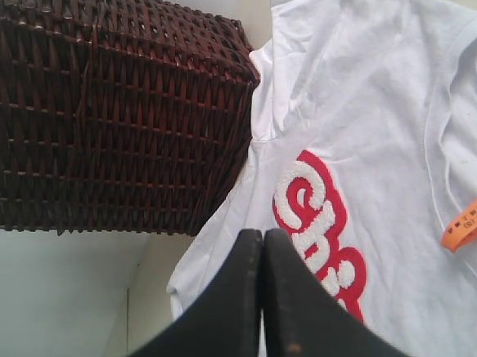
the basket at (x=107, y=105) depth along approach from the gripper tips: 33 cm
the T-shirt at (x=384, y=105) lateral displacement from the gripper axis: right 9 cm
the lettering at (x=315, y=224) side-to-side offset from the gripper axis: right 5 cm
forward reach from the jaw tips to the lettering at (x=315, y=224): 21 cm
forward gap from the gripper tips along the gripper's pointing direction to the T-shirt at (x=384, y=105): 19 cm
the basket at (x=107, y=105) left or right of hand: left
